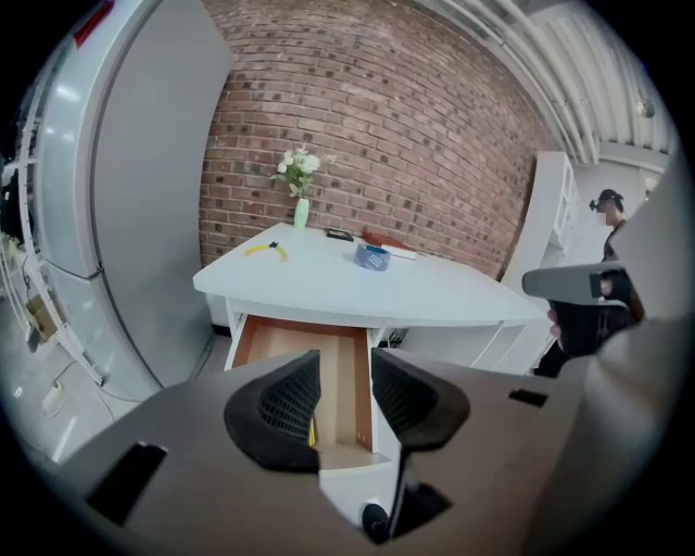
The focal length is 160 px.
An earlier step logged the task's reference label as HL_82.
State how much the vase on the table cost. The photo doesn't show what the vase cost, so I can't tell.
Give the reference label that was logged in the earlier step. The logged reference label was HL_82.
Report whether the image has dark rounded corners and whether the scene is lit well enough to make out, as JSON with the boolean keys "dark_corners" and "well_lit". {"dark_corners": true, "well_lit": true}
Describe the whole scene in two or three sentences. A white table with an open drawer stands against a brick wall, with a vase of white flowers and a few small items on top. A tall grey cabinet or refrigerator is on the left, and a person wearing something dark on their head is partly visible on the right. Dark gripper fingers reach in from the bottom of the view.
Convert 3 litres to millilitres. 3,000 millilitres
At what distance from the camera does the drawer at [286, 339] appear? 39.3 centimeters
